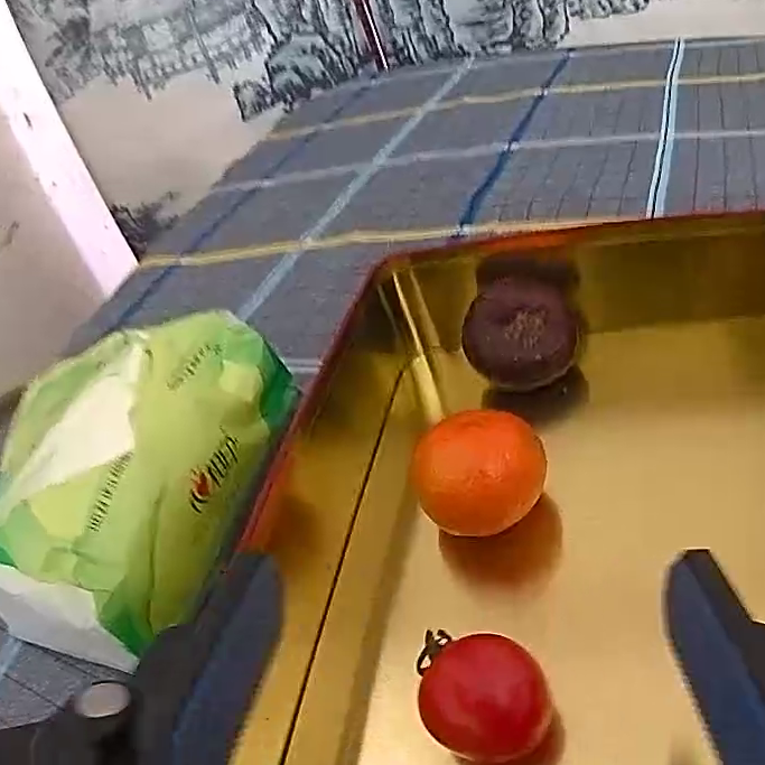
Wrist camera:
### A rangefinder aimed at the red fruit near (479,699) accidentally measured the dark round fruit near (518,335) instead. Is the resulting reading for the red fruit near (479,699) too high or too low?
too high

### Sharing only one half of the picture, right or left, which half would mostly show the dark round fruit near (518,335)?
right

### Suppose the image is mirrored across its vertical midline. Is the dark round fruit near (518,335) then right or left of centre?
left

